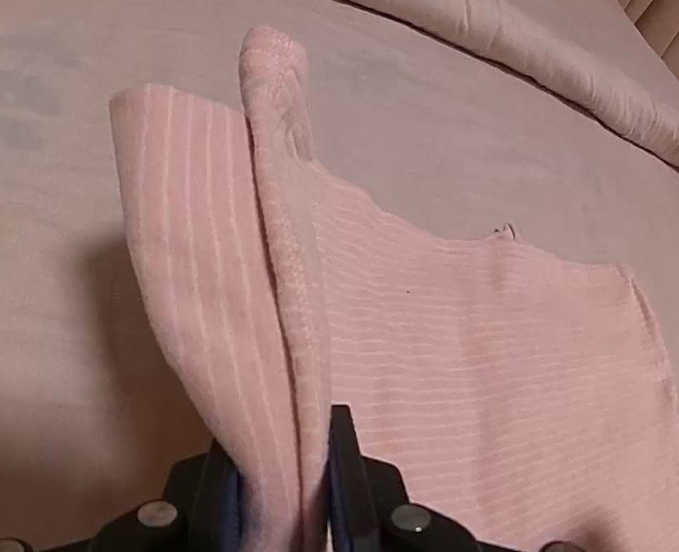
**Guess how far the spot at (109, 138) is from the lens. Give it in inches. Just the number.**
8.8

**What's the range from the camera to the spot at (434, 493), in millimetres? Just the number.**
183

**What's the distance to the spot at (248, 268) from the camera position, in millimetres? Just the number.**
101

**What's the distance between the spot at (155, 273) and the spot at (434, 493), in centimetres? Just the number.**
14.5

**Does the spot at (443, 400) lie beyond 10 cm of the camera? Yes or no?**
yes

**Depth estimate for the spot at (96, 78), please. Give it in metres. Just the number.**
0.246

